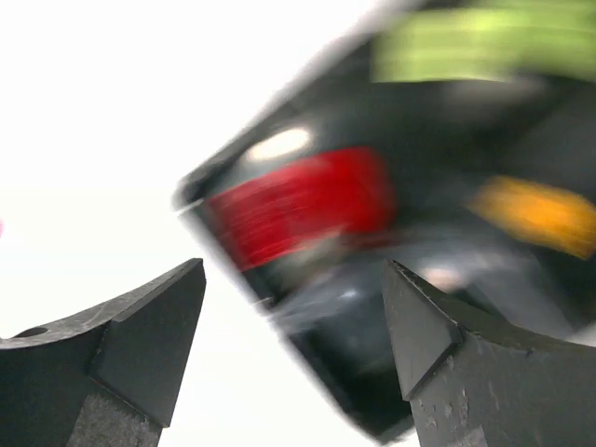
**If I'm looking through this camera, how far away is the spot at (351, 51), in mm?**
approx. 266 mm

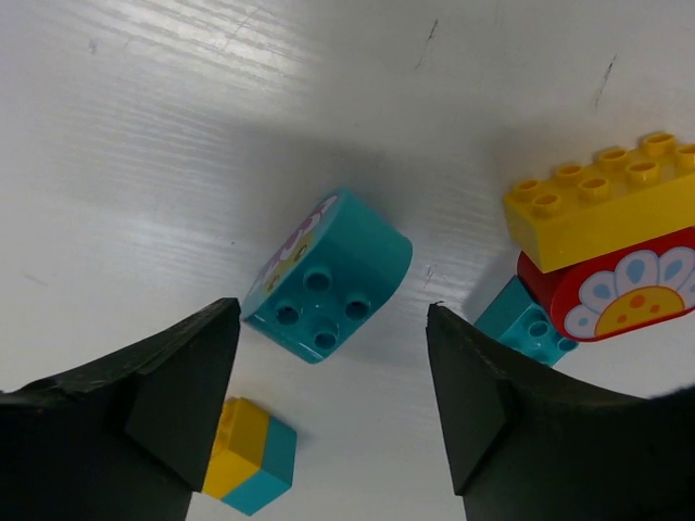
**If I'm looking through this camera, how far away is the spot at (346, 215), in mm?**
approx. 135 mm

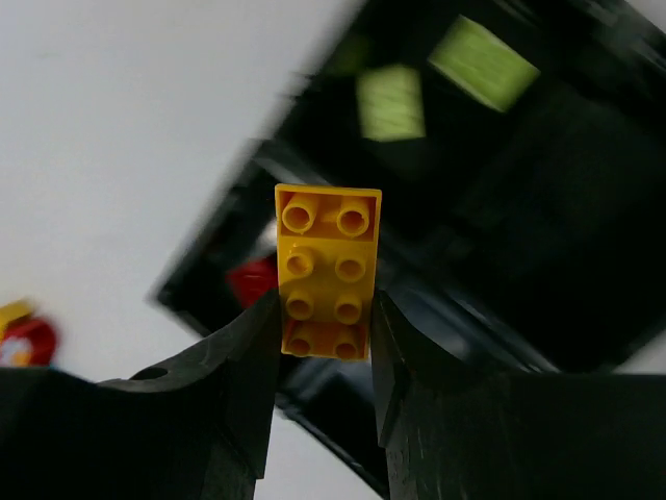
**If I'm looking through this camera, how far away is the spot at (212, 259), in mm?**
approx. 289 mm

